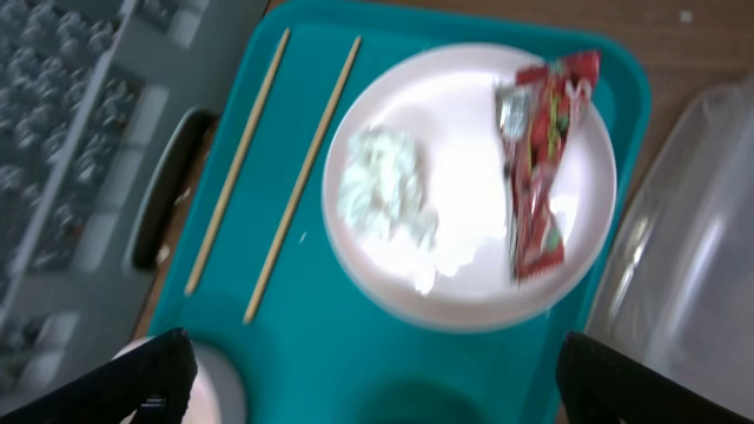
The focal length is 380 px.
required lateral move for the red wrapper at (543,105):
right
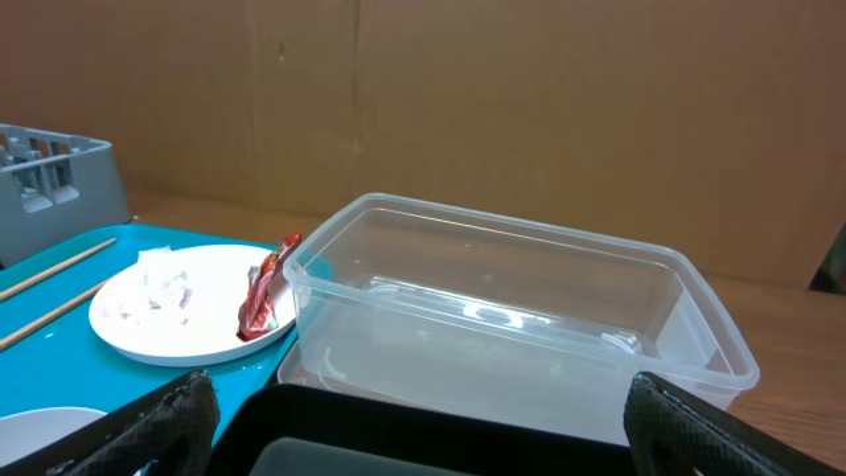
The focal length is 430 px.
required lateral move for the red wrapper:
left
